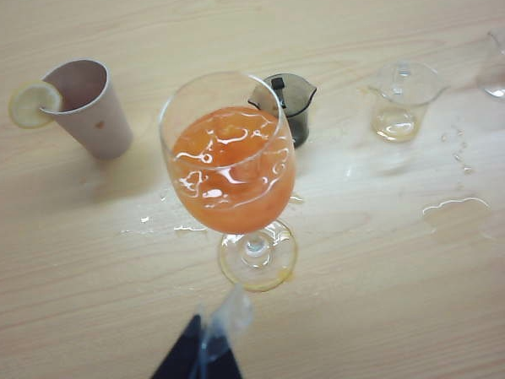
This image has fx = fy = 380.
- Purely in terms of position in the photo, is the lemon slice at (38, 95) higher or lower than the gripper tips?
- Higher
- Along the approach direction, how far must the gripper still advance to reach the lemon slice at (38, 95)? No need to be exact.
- 29 cm
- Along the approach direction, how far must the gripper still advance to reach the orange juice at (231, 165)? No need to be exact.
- 11 cm
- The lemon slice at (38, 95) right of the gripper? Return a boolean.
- False
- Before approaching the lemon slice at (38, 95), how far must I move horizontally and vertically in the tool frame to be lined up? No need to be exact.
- Left by 19 cm, then down by 3 cm
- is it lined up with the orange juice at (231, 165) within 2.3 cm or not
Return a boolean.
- True
